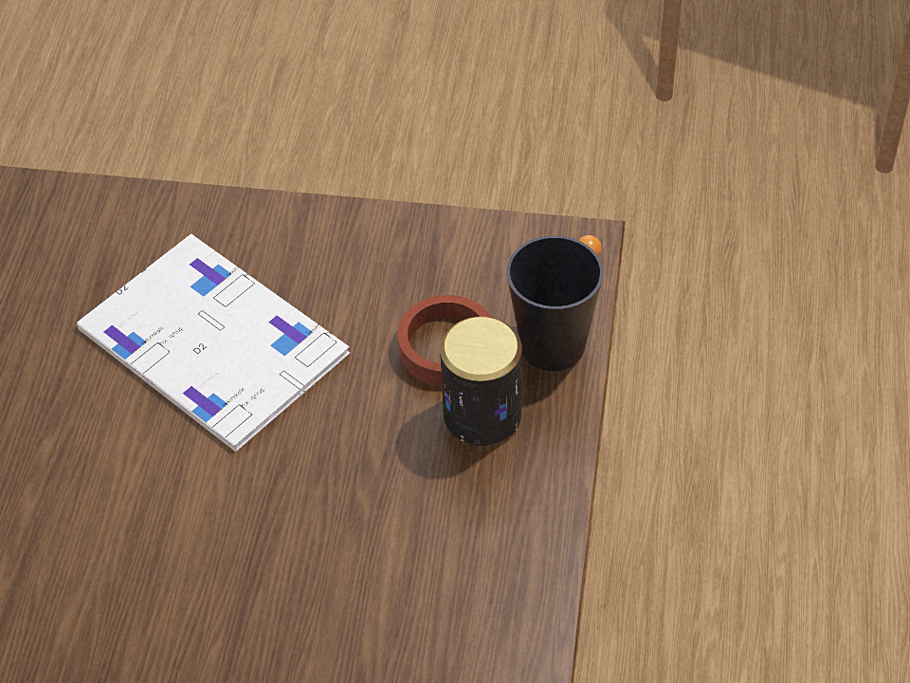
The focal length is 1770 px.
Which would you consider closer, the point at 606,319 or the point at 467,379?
the point at 467,379

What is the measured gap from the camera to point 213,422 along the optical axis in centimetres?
167.3

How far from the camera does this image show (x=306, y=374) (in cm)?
170.6

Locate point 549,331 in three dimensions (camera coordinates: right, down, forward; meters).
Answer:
(0.088, -0.009, 1.652)

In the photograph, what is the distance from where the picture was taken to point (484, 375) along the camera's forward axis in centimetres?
157.5

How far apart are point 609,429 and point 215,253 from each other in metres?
0.880

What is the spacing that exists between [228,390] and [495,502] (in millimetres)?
283

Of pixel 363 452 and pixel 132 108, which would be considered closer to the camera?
pixel 363 452

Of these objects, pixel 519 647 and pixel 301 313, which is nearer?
pixel 519 647

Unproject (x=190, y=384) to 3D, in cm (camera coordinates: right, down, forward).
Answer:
(-25.5, 4.2, 170.1)

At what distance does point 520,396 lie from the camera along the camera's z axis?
1642 millimetres

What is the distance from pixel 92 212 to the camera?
1859 mm

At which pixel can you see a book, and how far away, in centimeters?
(213, 341), 173.4 centimeters

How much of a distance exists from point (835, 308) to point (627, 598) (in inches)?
23.53

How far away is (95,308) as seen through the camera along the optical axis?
5.786 feet

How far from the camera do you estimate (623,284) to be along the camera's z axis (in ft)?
8.817

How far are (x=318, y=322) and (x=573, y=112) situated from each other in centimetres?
126.0

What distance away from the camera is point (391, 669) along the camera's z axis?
151.8 cm
